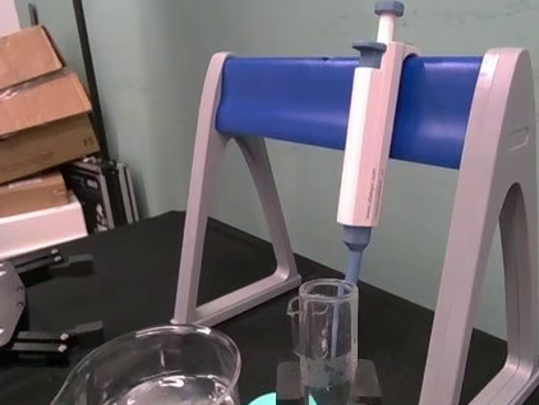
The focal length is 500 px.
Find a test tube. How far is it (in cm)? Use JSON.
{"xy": [326, 337], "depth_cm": 15.0}
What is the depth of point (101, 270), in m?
0.685
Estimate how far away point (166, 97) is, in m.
1.452
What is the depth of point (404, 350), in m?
0.475
